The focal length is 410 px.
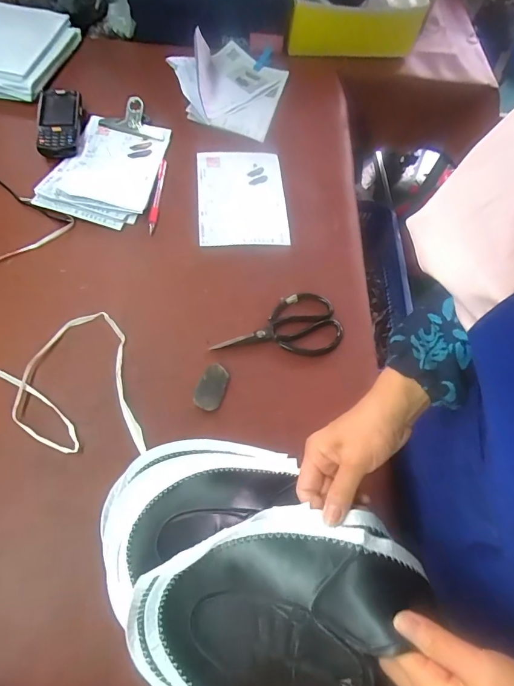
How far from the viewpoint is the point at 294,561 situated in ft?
1.156

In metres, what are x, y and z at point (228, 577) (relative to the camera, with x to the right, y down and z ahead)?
(-0.025, 0.207, 0.364)

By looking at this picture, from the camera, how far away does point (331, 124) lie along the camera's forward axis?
103.0 cm

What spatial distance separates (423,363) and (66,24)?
1099mm

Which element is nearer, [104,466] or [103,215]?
[104,466]

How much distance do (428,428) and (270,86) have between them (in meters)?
0.792

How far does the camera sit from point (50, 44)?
90.3 centimetres

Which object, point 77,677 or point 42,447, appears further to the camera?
point 42,447

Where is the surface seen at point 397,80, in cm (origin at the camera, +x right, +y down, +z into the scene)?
(34.0, -63.6, 100.0)

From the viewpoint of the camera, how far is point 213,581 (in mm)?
368

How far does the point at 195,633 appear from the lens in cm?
37.3

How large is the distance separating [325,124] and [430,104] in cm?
27.7

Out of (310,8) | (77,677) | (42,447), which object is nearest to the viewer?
(77,677)

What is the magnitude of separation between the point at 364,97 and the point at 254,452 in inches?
36.13

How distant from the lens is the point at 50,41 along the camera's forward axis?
90.1 cm

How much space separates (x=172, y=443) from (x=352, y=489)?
24.3 cm

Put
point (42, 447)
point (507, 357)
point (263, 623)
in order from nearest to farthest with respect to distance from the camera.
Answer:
point (507, 357) → point (263, 623) → point (42, 447)

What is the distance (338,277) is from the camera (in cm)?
65.4

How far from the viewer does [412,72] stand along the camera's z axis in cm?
100.8

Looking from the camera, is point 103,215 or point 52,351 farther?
point 103,215

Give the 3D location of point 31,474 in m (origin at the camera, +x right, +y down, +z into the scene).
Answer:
(-0.266, 0.155, 0.485)

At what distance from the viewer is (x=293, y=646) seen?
34.0 centimetres

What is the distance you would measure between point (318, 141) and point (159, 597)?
0.999 meters
